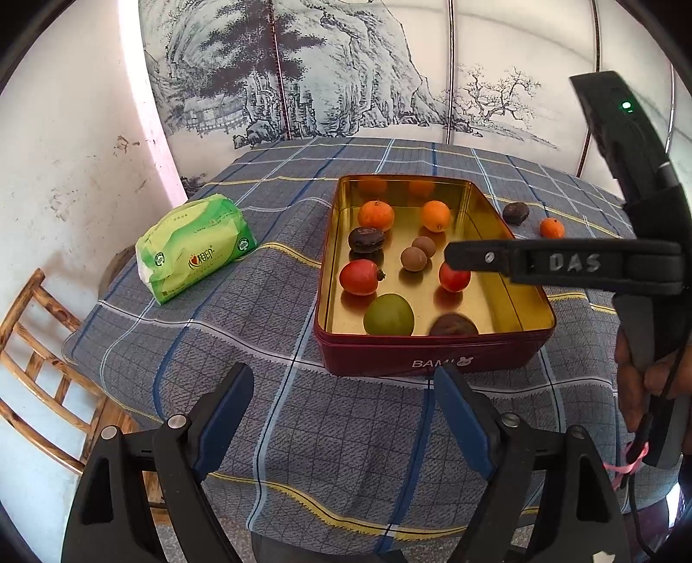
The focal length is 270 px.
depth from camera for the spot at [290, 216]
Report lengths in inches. ~12.0 inches
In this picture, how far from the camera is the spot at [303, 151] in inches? ~21.8 inches
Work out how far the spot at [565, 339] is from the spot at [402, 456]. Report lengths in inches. ~7.1 inches
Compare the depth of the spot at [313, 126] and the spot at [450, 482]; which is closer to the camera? the spot at [450, 482]
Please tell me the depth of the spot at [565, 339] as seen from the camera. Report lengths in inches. ~7.1 inches
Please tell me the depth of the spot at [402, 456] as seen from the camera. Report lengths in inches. ~5.7 inches
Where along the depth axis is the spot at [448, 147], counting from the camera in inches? ~21.6 inches
